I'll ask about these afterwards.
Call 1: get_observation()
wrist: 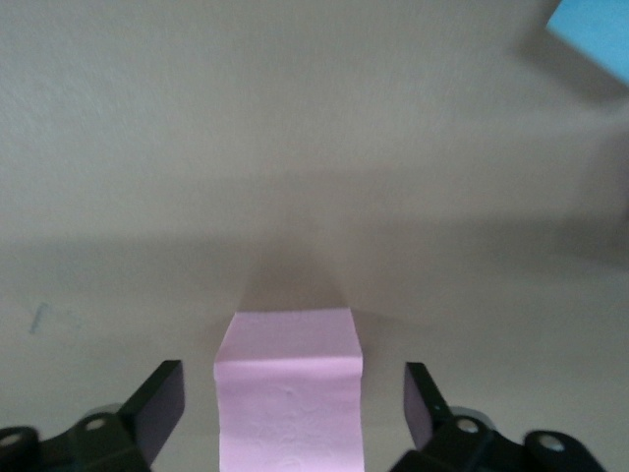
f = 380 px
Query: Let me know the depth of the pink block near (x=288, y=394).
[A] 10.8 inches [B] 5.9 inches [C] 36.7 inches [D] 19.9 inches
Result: B
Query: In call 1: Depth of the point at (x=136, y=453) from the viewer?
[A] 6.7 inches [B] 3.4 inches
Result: B
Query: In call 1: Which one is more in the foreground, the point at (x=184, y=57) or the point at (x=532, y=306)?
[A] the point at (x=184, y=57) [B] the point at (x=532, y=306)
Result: A
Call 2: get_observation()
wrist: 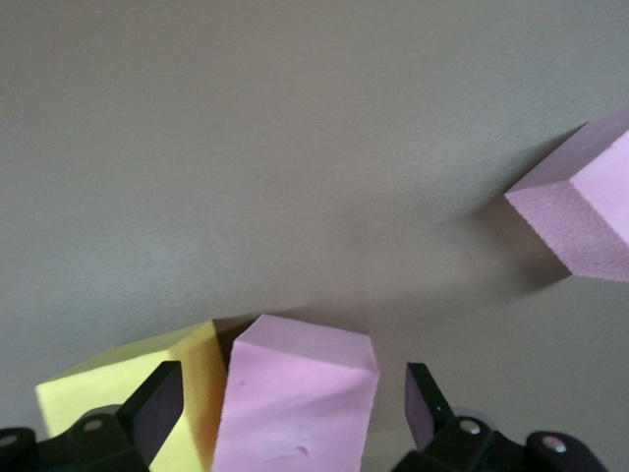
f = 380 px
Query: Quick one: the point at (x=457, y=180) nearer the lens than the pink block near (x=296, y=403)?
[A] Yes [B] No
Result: B
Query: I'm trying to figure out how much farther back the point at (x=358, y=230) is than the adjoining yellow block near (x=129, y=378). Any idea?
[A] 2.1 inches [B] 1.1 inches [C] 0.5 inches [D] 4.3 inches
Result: A
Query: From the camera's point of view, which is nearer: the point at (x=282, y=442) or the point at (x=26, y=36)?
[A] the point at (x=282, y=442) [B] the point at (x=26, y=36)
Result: A
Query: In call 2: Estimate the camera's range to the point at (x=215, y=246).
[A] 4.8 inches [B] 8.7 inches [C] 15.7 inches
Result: B
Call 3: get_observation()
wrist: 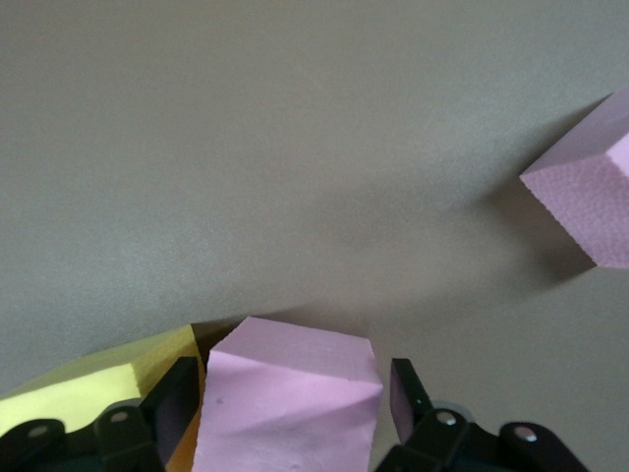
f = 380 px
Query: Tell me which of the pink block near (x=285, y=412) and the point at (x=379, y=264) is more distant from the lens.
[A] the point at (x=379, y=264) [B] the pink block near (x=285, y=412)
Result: A
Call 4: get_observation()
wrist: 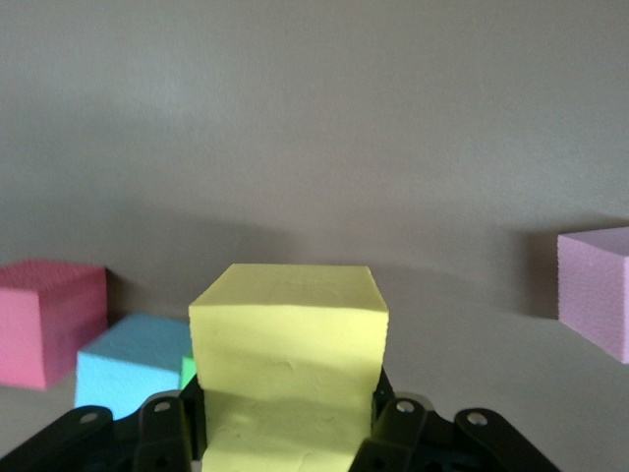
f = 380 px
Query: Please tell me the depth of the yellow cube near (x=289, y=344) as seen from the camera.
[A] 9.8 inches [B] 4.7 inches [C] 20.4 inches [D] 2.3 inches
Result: B
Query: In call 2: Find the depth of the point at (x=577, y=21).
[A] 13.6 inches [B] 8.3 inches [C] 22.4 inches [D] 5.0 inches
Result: B
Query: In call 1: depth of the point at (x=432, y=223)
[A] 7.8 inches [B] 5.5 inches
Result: A
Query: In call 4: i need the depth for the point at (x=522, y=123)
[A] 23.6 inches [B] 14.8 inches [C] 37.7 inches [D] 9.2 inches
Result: D
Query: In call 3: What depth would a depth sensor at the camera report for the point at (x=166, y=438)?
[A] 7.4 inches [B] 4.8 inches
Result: B
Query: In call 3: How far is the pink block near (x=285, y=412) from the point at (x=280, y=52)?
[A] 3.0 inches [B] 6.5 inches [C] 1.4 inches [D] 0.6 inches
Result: B
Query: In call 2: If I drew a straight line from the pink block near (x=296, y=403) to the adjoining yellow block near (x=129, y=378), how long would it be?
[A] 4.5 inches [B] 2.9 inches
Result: B
